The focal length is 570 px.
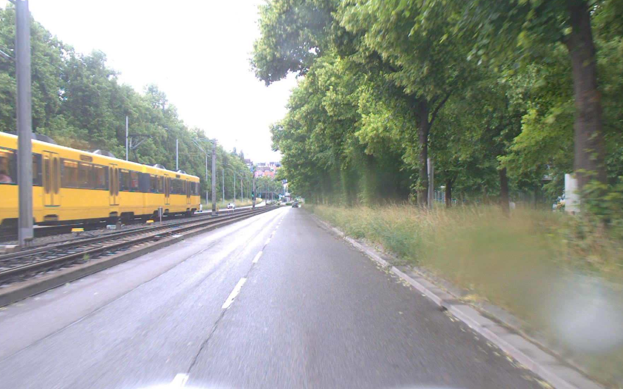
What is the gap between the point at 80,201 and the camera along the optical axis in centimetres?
2519

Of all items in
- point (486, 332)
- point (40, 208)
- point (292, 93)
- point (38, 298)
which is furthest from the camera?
point (292, 93)

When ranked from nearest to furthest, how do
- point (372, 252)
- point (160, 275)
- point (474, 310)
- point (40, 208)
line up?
point (474, 310)
point (160, 275)
point (372, 252)
point (40, 208)

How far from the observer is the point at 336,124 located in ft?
100

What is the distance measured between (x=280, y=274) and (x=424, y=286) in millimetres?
3231

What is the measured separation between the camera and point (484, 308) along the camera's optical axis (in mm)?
7572

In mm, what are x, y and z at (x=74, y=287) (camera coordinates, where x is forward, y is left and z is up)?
(9613, 4013, -1505)

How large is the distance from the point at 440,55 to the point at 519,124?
13205 mm

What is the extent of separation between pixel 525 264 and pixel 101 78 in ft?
203

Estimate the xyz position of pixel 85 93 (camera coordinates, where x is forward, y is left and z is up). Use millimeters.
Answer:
(59438, 23629, 10080)

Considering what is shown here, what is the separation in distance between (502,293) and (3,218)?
17158 mm

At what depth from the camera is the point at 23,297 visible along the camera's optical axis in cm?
839

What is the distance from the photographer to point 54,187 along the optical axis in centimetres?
2259

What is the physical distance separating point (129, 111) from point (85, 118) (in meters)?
8.68

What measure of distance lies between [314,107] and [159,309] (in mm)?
20150

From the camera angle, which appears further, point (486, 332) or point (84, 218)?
point (84, 218)

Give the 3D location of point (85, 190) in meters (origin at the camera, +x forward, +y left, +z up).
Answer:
(25.75, 10.24, 0.16)

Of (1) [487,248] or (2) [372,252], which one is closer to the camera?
(1) [487,248]

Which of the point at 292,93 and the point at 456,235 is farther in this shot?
the point at 292,93

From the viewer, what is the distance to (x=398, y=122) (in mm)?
20483

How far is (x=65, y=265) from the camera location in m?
12.2

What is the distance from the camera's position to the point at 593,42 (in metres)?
7.14

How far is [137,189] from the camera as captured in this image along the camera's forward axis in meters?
34.8
